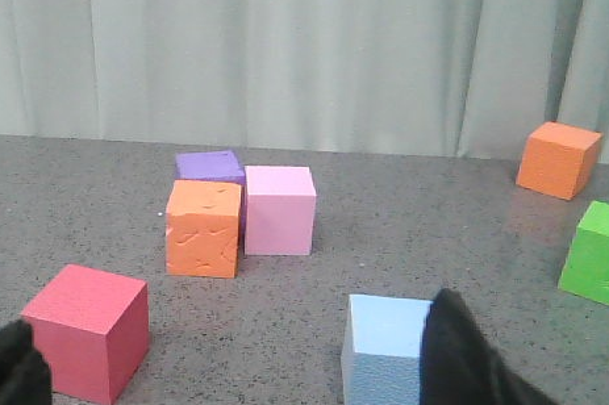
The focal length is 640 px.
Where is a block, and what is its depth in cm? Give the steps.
Position in the image: (88, 316)
Endpoints: (68, 394), (99, 271)
Size in the image = sqrt((99 - 68)^2 + (394 - 271)^2) = 127 px
Physical size ≈ 8.3 cm
Depth = focal length * physical size / size in the image = 640 * 8.3 / 127 = 41.8 cm
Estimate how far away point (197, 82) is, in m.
0.768
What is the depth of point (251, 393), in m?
0.437
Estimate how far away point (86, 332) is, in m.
0.395
